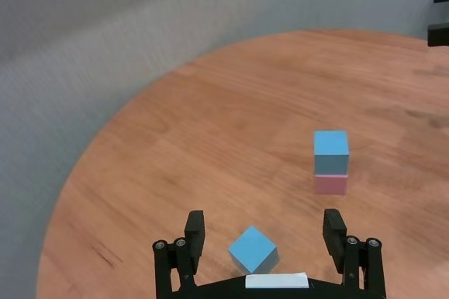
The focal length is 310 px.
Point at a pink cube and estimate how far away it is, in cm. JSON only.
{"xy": [328, 184], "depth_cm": 29.8}
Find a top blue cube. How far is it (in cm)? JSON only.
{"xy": [329, 143], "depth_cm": 27.8}
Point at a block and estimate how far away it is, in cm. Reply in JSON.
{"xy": [253, 252], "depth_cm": 24.9}
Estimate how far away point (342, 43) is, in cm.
49.3
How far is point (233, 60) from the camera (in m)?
0.51
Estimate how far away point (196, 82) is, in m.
0.49
